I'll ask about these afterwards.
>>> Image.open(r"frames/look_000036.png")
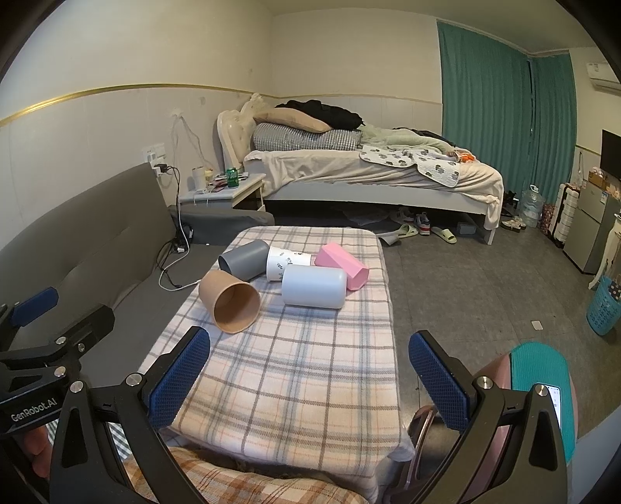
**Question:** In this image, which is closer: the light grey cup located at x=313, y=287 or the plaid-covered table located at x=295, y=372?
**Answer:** the plaid-covered table

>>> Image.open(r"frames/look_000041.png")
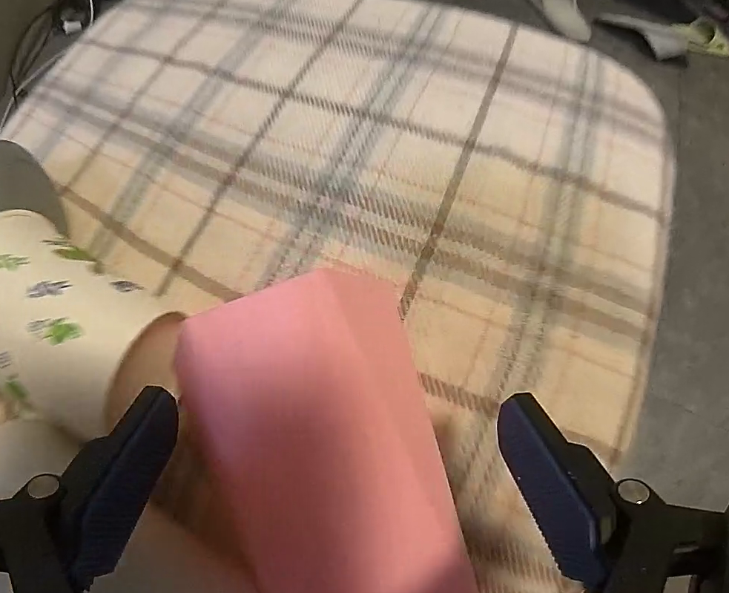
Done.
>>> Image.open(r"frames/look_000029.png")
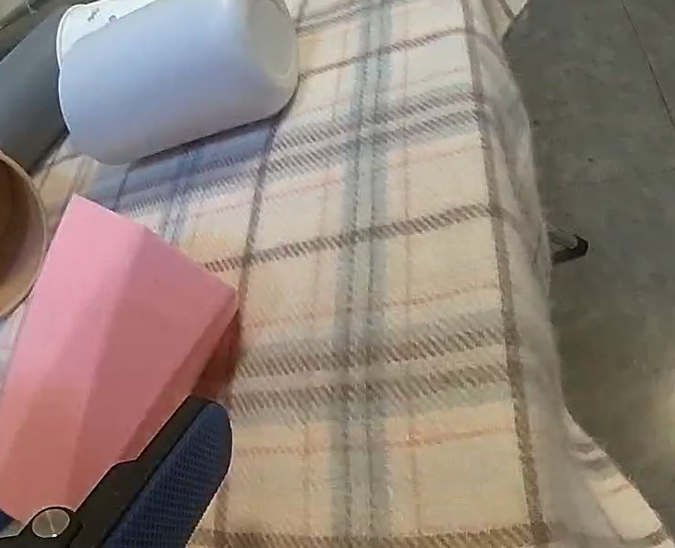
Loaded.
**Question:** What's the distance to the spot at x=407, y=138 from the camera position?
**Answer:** 209 mm

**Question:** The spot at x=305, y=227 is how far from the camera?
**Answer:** 207 mm

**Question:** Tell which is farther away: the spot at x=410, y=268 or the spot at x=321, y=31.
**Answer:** the spot at x=321, y=31

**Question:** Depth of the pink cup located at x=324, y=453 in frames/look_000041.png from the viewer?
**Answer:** 97 mm

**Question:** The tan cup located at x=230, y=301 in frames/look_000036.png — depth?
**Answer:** 429 mm

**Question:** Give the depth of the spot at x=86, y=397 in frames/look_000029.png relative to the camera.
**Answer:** 151 mm

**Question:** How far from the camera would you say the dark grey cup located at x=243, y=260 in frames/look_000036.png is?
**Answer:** 459 mm

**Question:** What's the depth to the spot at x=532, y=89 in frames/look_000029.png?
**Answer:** 900 mm

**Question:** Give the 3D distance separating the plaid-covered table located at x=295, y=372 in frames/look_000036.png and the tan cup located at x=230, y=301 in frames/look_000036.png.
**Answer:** 195 mm

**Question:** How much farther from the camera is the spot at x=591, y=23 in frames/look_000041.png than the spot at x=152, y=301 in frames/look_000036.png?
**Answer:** 175 mm

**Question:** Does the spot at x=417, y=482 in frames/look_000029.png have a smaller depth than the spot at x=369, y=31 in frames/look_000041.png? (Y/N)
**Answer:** Y

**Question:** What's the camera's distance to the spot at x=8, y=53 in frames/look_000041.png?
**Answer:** 534 mm

